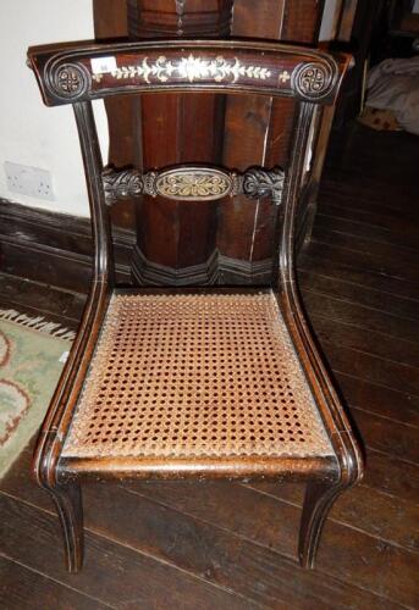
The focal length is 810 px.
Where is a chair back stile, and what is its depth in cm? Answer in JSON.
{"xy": [95, 194], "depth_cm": 132.9}
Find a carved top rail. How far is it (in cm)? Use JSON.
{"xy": [185, 70], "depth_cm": 125.3}
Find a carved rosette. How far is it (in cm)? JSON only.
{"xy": [312, 81], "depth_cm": 123.9}
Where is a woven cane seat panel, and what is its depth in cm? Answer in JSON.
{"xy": [196, 383], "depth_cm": 125.9}
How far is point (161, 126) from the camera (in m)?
1.583
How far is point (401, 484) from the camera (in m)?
1.616
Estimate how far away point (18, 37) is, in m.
1.749
